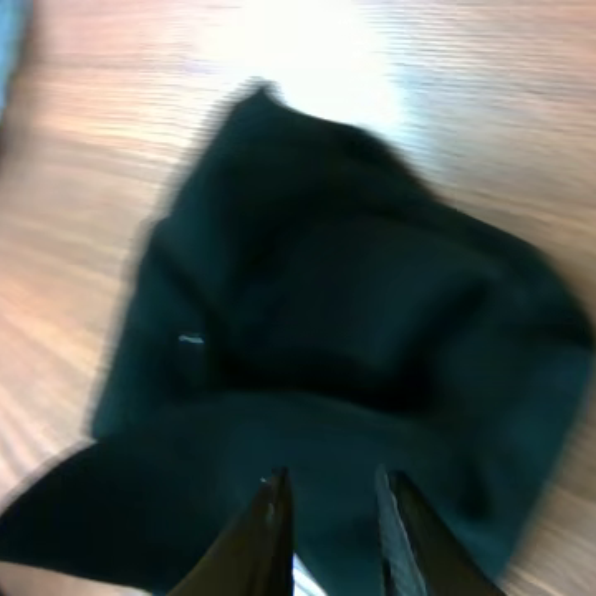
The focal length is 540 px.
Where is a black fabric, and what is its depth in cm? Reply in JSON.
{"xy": [356, 336], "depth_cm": 19.7}
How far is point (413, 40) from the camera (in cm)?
22.9
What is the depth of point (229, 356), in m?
0.207
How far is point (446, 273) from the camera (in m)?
0.190
